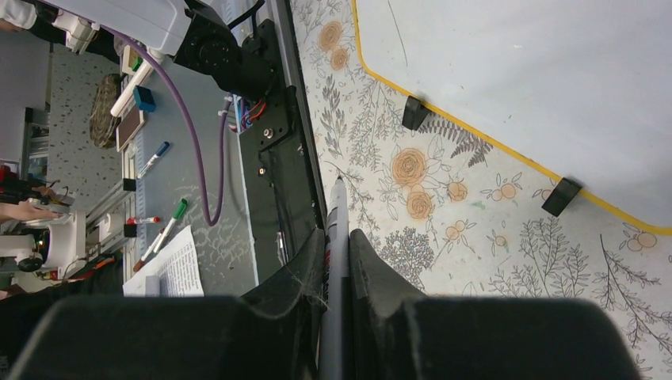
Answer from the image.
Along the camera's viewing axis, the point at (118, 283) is 32.3 inches out.
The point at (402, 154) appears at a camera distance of 14.1 inches.
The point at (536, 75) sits 8.5 inches from the camera.
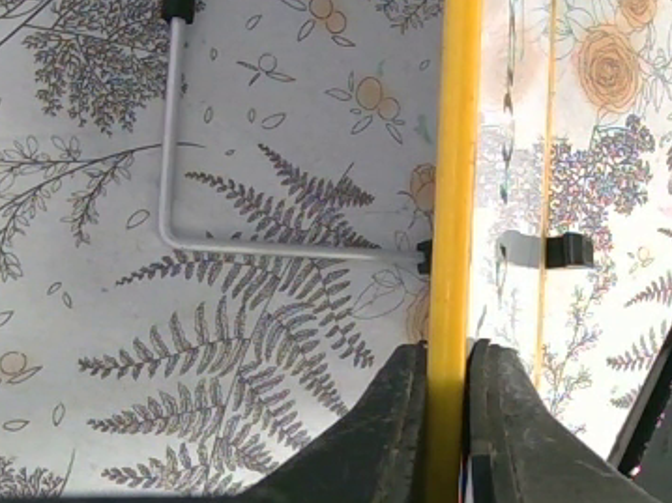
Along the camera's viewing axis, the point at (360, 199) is 12.4 inches out.
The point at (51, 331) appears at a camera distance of 10.7 inches.
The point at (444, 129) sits 4.9 inches from the camera.
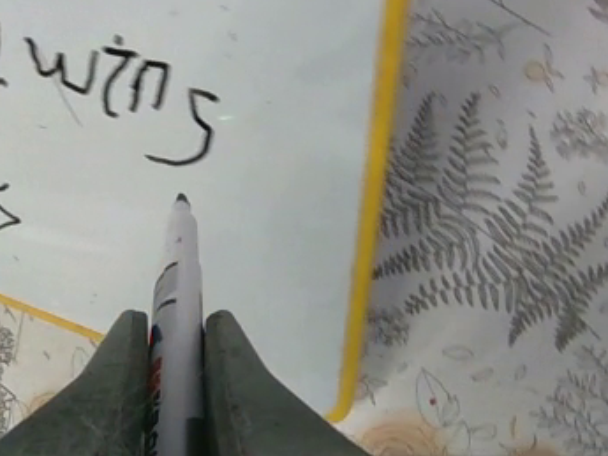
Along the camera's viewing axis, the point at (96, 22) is 9.5 inches out.
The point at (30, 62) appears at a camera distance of 10.4 inches.
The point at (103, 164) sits 11.1 inches from the camera.
